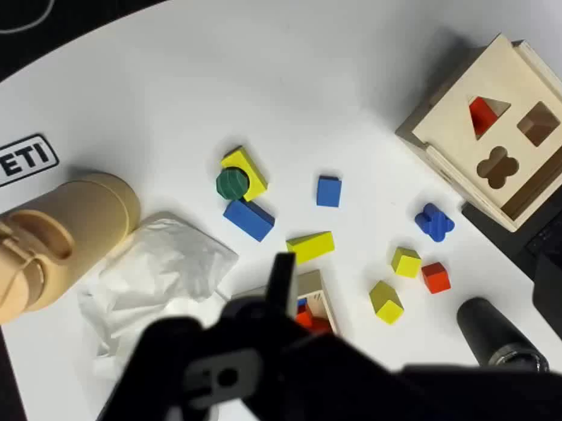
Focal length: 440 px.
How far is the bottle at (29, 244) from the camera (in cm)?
38.3
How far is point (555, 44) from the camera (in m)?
0.551
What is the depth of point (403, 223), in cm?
60.7
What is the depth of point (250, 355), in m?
0.109
